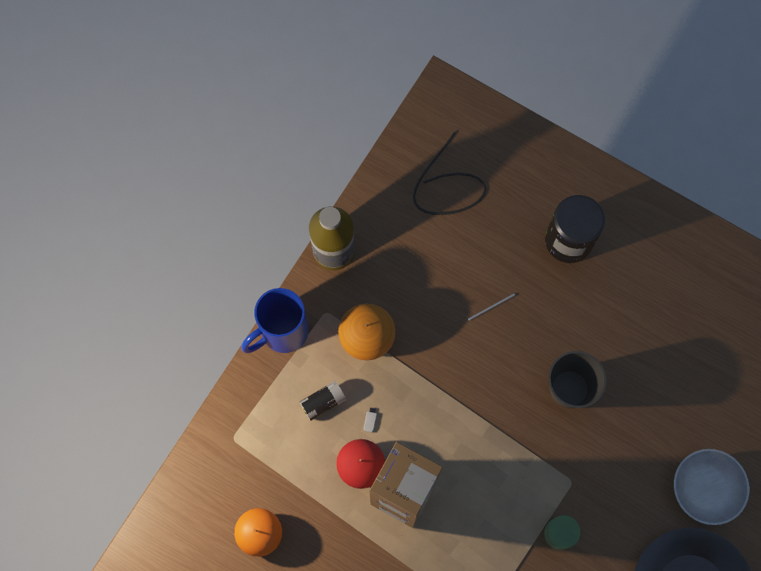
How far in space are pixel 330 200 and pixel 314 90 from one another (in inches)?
9.72

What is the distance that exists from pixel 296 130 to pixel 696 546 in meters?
1.249

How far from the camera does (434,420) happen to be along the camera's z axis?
6.016 ft

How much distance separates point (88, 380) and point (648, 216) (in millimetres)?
1169

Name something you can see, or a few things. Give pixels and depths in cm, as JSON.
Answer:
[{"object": "bowl", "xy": [711, 487], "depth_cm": 180.6}, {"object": "cup", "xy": [576, 380], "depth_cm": 184.8}]

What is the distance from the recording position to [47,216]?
2555 millimetres

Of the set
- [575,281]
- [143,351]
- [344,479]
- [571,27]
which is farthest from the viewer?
[571,27]

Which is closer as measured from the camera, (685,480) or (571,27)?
(685,480)

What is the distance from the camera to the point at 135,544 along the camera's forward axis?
178.9cm

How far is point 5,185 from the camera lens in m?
2.573

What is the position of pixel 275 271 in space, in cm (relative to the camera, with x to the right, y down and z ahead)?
(-21.3, -2.8, 252.4)

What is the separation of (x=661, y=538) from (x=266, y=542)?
1.841 ft

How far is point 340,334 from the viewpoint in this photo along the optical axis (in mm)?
1812

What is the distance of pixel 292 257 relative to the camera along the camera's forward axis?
2.532 meters

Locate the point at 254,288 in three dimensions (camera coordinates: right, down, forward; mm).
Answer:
(-256, 6, 2515)

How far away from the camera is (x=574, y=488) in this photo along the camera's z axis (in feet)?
5.939

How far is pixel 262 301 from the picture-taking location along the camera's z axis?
70.30 inches

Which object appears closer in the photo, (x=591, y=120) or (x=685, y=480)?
(x=685, y=480)
